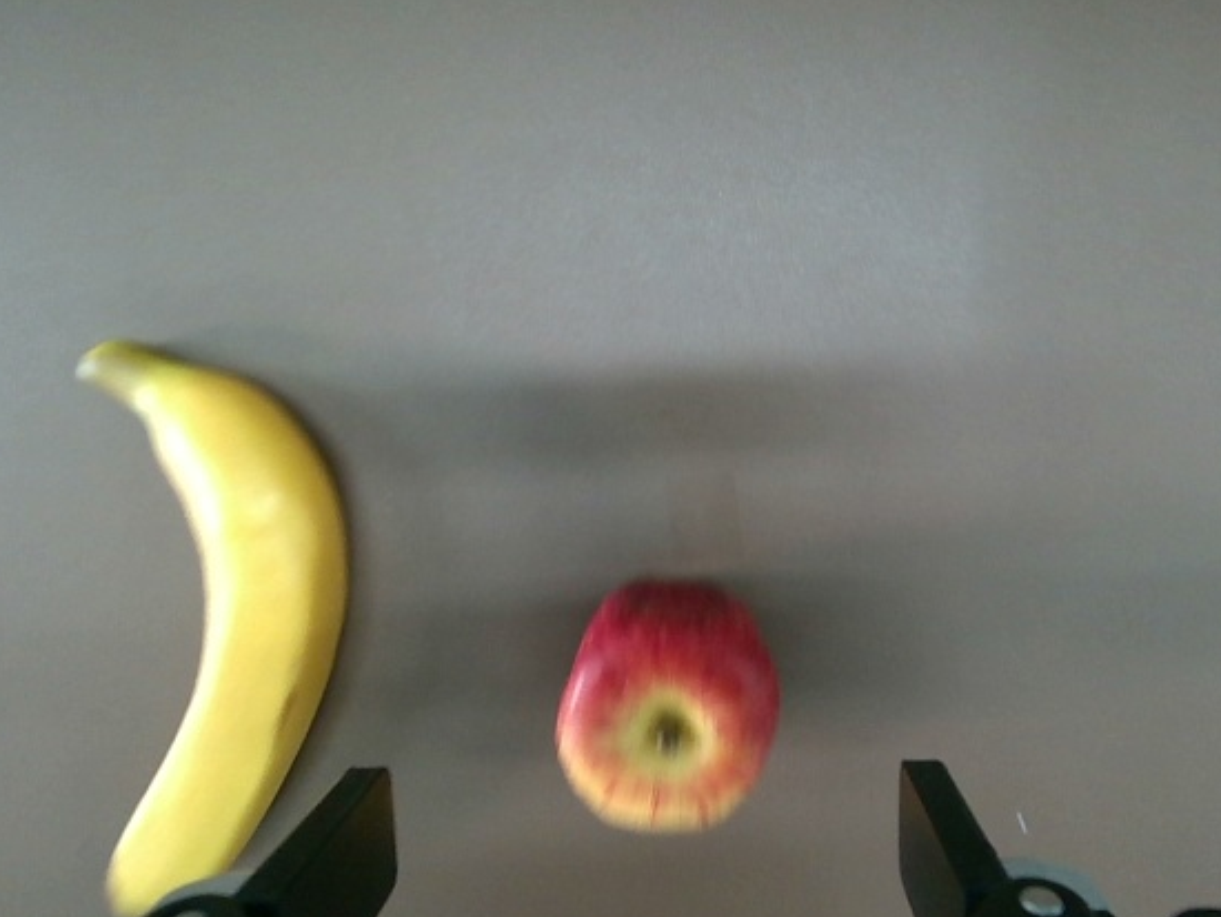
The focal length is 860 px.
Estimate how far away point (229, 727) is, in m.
0.276
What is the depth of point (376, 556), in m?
0.295
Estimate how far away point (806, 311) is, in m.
0.283
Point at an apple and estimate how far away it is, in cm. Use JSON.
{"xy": [667, 720], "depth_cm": 24.3}
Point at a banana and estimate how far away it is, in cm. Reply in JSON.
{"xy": [247, 471], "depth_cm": 26.6}
